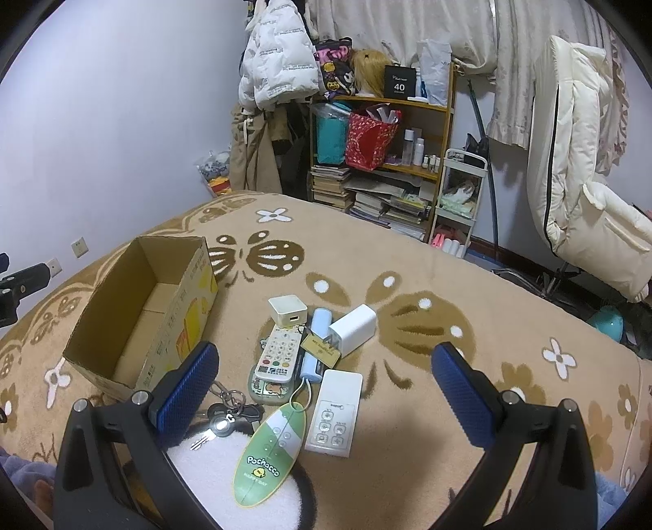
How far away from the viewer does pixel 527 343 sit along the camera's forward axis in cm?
30.7

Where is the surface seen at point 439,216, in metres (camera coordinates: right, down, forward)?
(0.546, -0.259, 1.089)

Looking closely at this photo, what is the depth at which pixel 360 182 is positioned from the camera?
1.220 metres

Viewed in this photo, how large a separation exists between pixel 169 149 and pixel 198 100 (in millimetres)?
330

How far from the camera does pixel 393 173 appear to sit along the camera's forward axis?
3.638 ft

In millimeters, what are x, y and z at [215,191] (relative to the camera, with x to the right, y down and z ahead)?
(-625, -456, 1300)

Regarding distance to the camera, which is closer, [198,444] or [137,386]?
[137,386]

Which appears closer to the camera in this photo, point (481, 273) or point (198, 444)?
point (198, 444)

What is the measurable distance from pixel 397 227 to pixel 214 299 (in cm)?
102.0

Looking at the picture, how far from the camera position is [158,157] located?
1.036 metres

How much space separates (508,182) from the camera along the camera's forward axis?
966 millimetres

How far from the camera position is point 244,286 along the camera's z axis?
16.35 inches

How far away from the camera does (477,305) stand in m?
0.382

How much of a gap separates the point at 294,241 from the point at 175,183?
1119 millimetres

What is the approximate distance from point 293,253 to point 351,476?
15.38 inches

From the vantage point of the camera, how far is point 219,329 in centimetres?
34.8

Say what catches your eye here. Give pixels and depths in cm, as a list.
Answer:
- green oval tag (270, 453): 21.2 cm
- keypad remote (277, 354): 28.1 cm
- white cube charger (287, 312): 32.9 cm
- blue tube (313, 367): 28.5 cm
- flat white remote (334, 412): 24.7 cm
- cluttered wooden shelf (387, 150): 101.7 cm

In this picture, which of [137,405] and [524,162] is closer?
[137,405]
